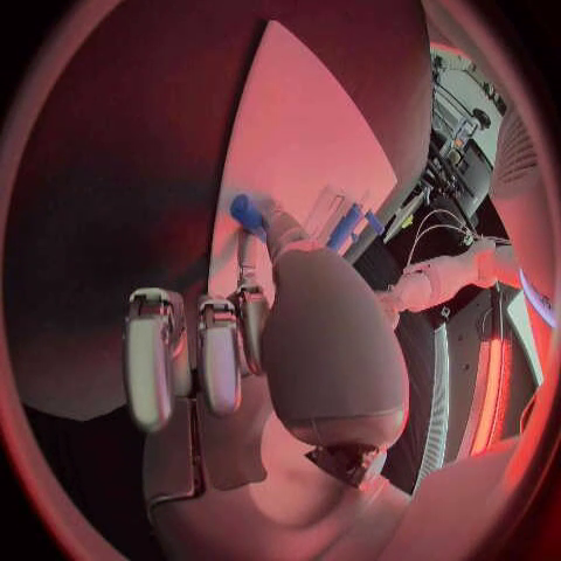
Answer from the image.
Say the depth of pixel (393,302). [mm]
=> 362 mm
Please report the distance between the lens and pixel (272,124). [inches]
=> 3.0 in
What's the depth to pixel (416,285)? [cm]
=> 32.4 cm
